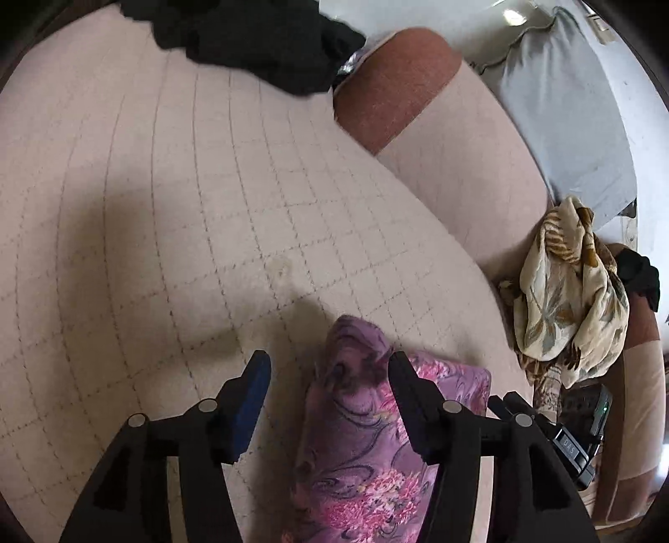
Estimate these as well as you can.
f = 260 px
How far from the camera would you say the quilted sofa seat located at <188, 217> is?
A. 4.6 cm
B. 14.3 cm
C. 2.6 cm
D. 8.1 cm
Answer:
B.
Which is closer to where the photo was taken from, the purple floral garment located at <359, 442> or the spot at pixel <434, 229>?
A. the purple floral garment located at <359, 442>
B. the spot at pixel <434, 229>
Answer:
A.
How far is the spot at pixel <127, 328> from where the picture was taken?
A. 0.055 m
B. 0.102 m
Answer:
B.
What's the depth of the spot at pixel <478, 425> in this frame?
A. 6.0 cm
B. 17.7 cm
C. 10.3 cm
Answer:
A.
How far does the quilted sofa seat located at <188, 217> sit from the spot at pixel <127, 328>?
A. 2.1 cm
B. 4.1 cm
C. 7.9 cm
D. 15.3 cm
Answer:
C.
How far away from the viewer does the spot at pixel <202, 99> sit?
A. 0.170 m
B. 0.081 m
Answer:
A.
